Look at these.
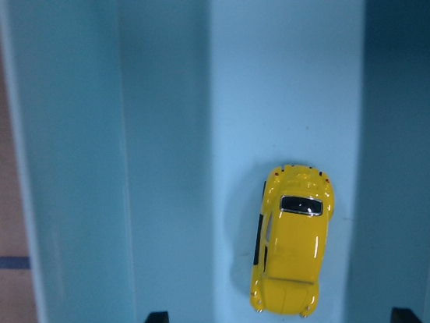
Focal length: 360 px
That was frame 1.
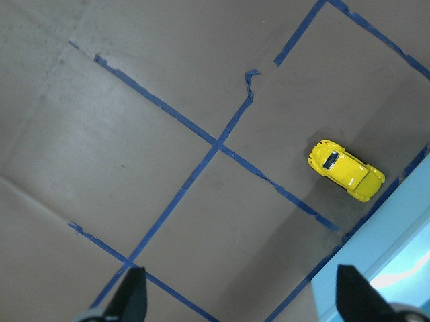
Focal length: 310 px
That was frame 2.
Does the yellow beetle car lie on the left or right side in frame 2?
Right.
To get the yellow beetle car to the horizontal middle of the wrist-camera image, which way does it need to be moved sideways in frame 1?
Left.
